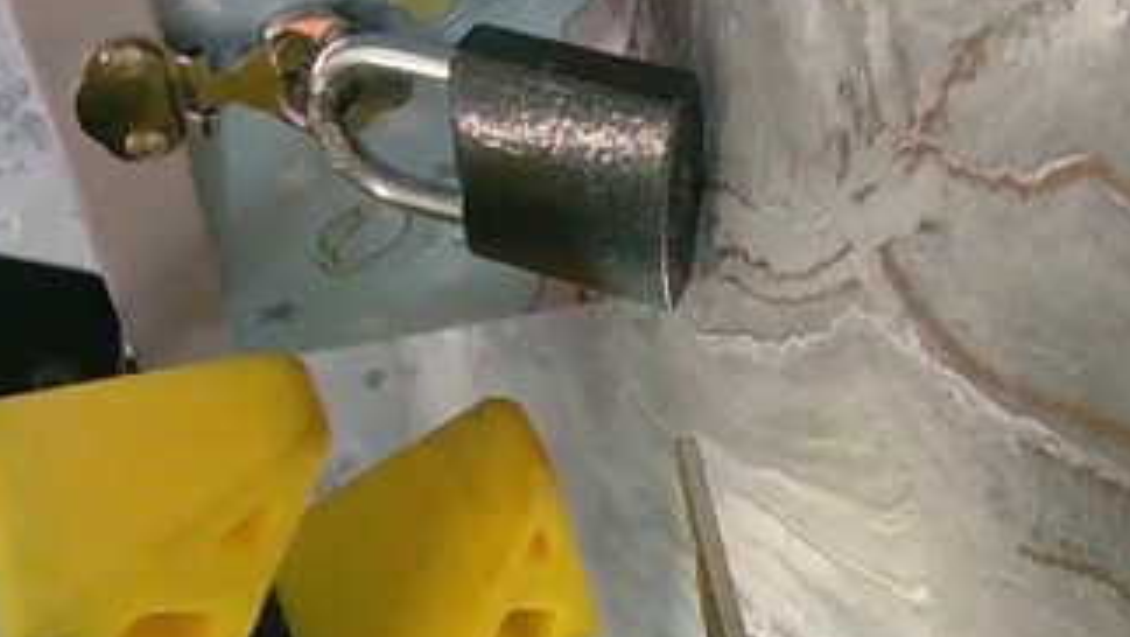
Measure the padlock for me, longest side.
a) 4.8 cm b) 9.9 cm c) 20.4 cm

a)

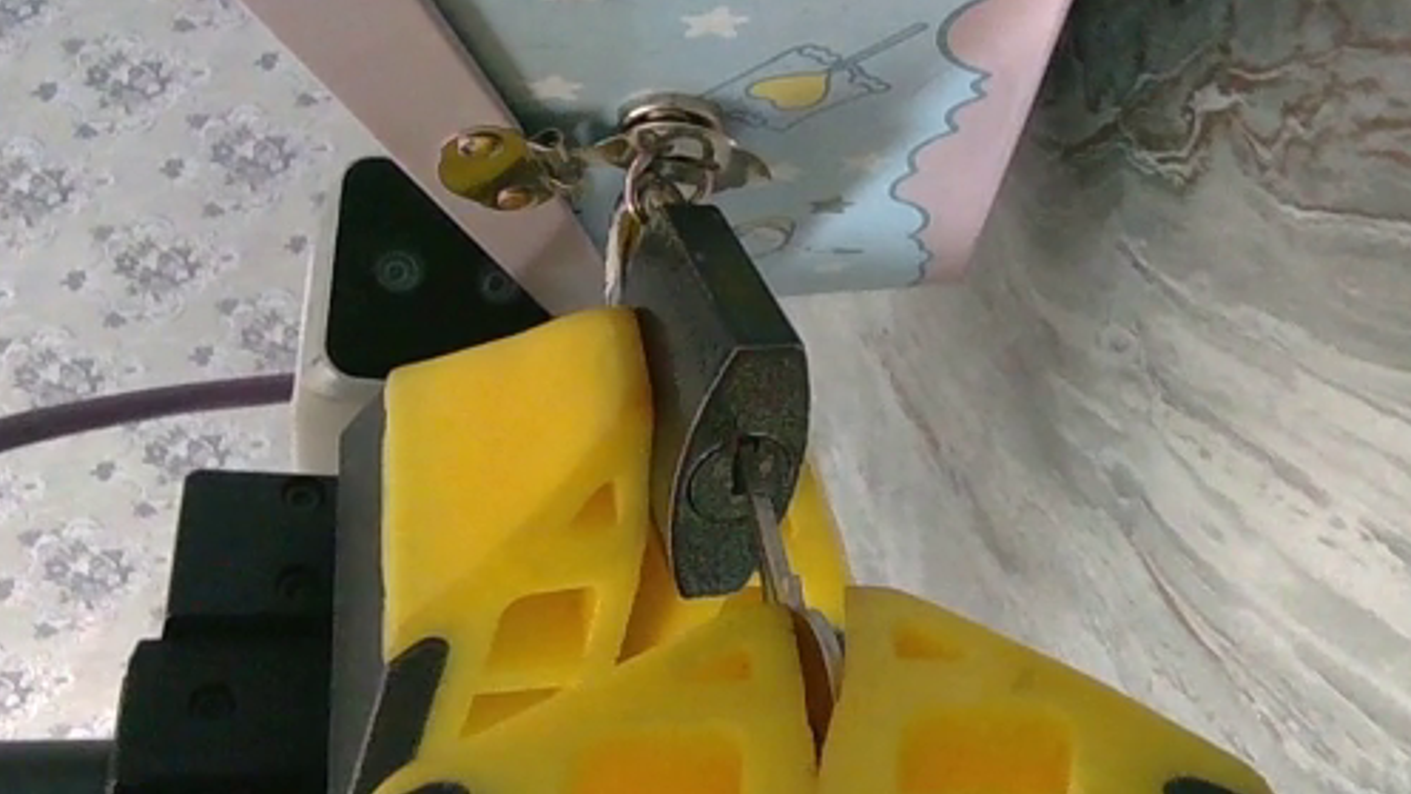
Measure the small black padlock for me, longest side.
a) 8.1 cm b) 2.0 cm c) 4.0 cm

c)

